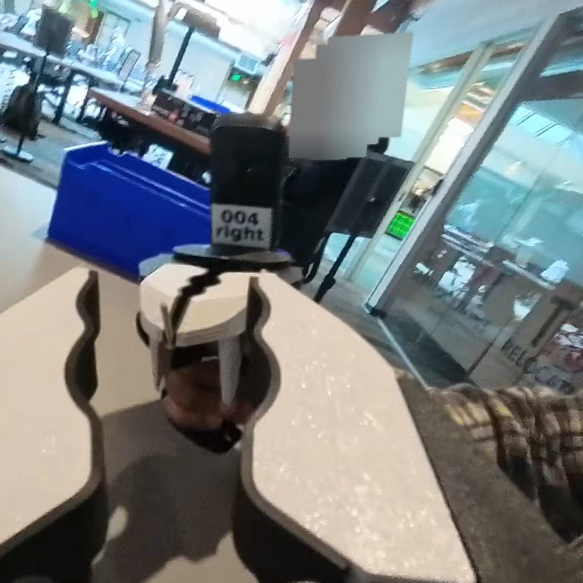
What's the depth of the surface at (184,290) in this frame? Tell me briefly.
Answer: Somewhere near 0.240 meters.
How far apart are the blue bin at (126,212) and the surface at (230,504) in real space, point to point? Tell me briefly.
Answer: roughly 0.365 meters
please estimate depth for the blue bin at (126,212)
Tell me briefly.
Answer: It's 0.569 meters away.
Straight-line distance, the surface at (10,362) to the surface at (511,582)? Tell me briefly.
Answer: I get 0.080 meters.
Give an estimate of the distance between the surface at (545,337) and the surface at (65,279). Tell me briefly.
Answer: ~3.396 meters
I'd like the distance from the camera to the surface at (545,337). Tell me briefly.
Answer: Its depth is about 3.209 meters.
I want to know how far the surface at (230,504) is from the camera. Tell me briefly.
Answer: It's about 0.321 meters away.
